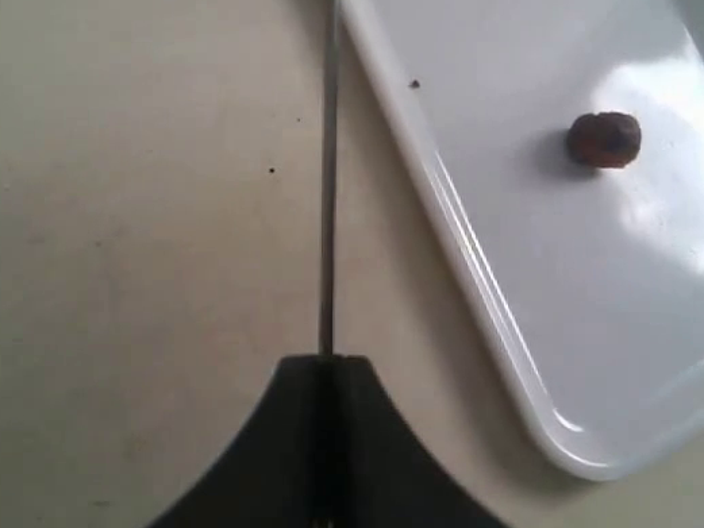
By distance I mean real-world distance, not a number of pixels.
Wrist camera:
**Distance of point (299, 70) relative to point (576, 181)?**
12 centimeters

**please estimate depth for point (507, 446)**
25 centimeters

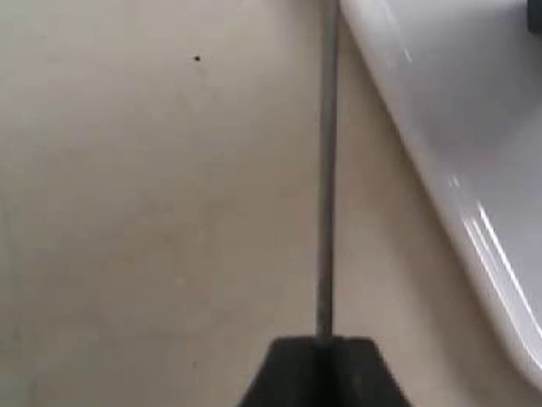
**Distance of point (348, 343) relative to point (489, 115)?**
16 centimeters

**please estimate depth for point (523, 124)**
26 centimeters

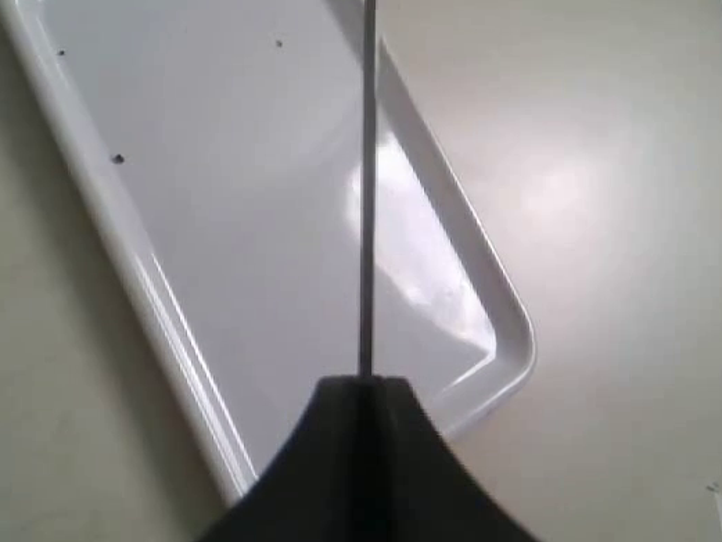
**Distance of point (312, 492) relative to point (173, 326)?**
19 centimeters

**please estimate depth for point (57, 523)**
22 centimeters

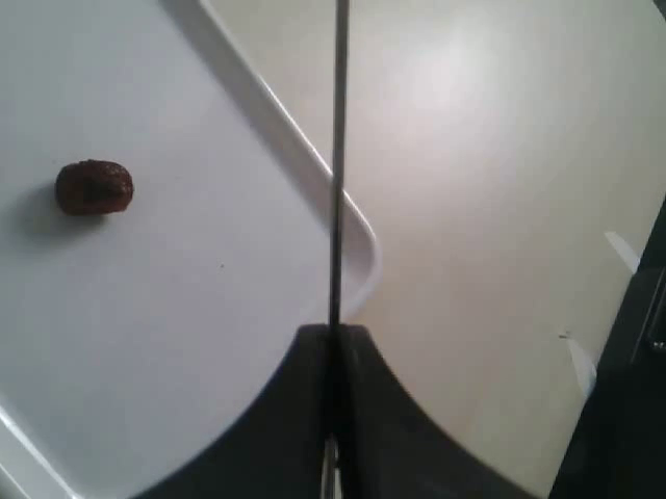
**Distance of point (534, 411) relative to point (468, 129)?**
20 centimeters

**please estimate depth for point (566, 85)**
47 centimeters

